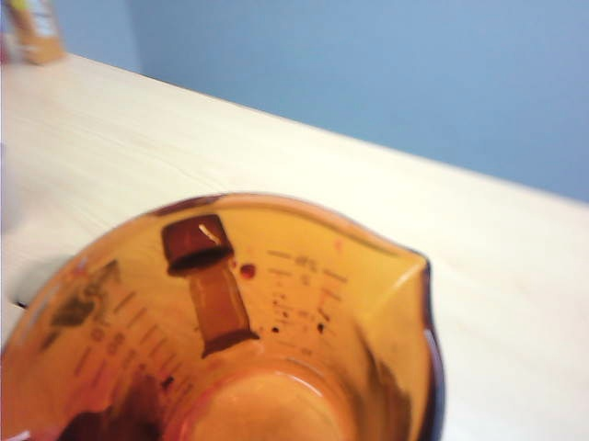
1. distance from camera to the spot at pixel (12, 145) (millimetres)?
Around 634 mm.
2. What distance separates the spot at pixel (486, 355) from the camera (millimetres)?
That's 366 mm.
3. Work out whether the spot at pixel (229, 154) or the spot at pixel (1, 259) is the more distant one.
The spot at pixel (229, 154).
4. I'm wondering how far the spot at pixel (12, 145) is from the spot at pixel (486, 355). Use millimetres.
Close to 693 mm.
